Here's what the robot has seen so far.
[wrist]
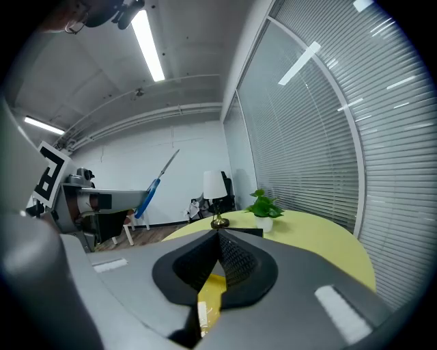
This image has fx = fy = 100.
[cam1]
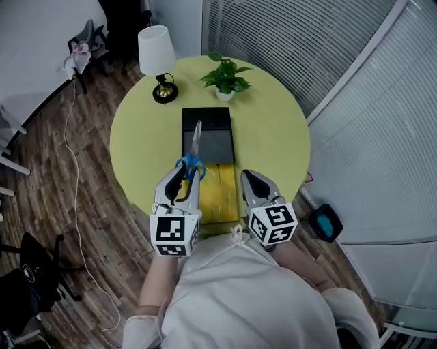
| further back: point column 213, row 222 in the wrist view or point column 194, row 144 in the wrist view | point column 194, row 144 in the wrist view |
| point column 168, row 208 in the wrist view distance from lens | 2.43m |
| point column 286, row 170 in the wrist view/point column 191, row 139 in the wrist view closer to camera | point column 286, row 170 in the wrist view |
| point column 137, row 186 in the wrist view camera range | 2.34m |
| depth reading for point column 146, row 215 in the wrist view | 2.33m |
